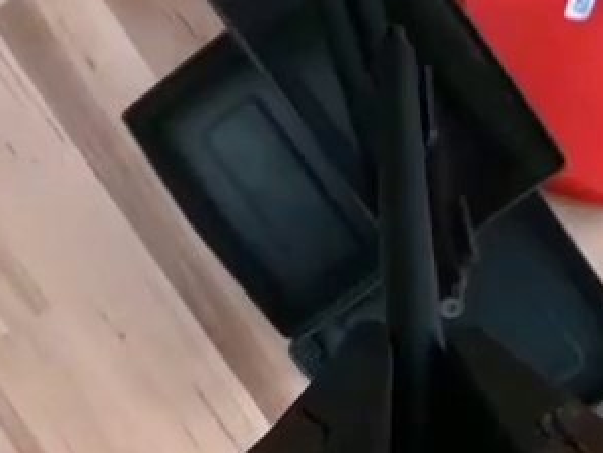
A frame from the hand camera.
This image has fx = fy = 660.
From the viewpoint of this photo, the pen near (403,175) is 109 millimeters away.
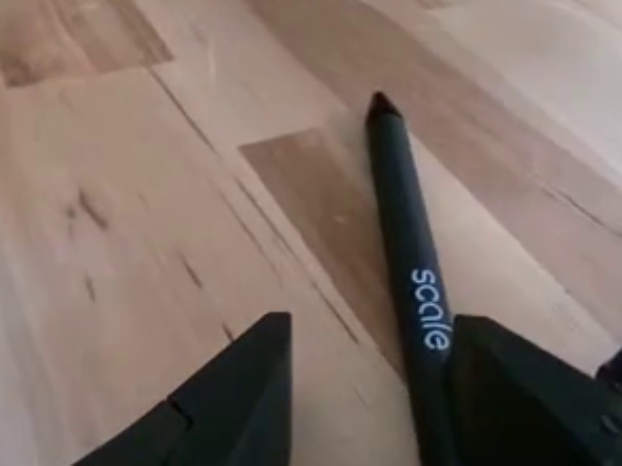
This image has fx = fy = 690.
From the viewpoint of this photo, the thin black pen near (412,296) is 128 millimeters away.
